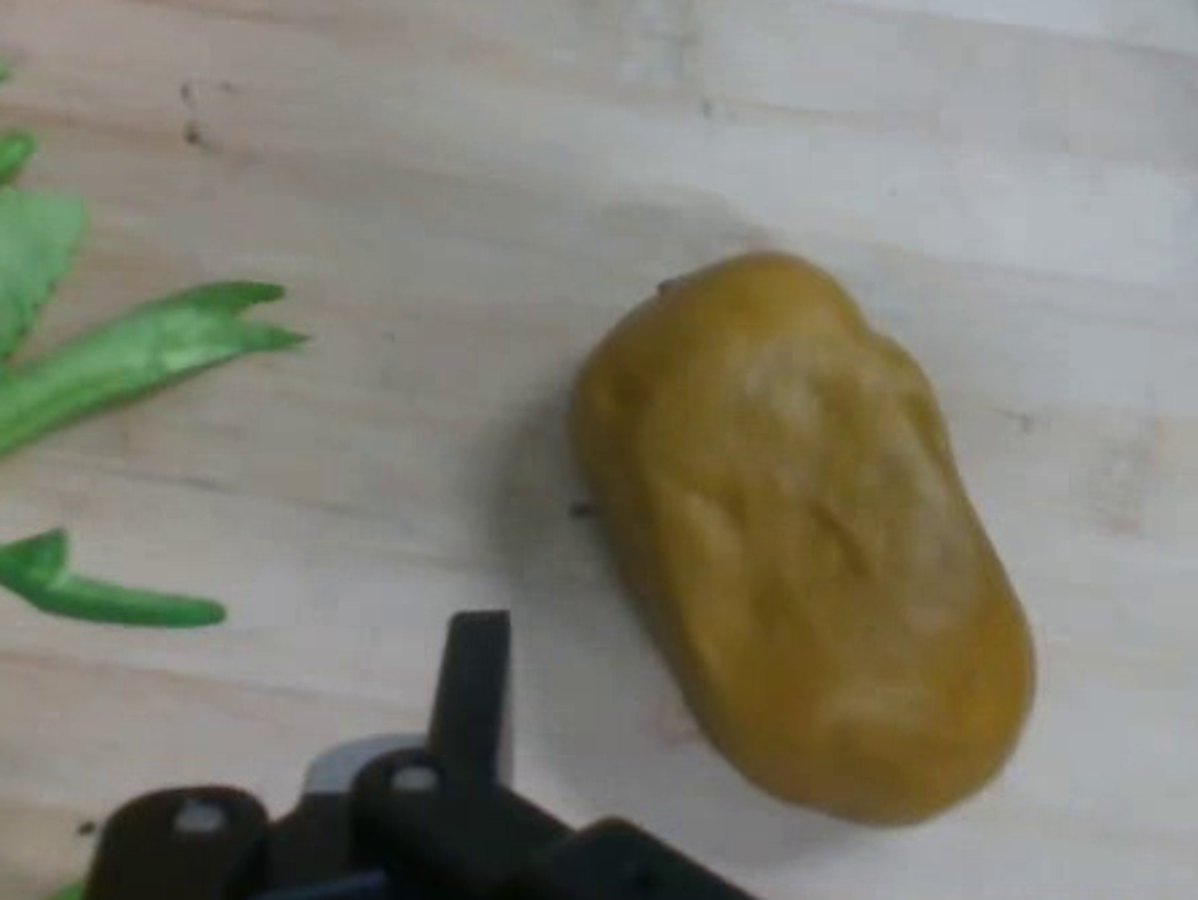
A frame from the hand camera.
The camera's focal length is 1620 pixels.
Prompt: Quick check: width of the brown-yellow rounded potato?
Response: 0.052 m

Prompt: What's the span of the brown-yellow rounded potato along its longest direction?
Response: 0.090 m

